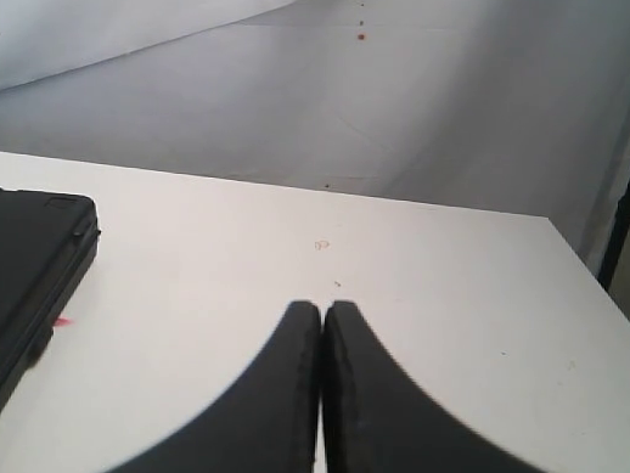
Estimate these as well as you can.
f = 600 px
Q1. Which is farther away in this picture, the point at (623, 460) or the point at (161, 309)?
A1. The point at (161, 309).

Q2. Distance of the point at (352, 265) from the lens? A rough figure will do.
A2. 57 centimeters.

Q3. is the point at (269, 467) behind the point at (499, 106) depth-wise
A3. No.

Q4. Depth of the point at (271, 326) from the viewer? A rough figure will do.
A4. 47 centimeters.

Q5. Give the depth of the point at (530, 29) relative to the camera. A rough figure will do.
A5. 91 centimeters.

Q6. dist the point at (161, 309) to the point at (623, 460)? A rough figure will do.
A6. 34 centimeters.

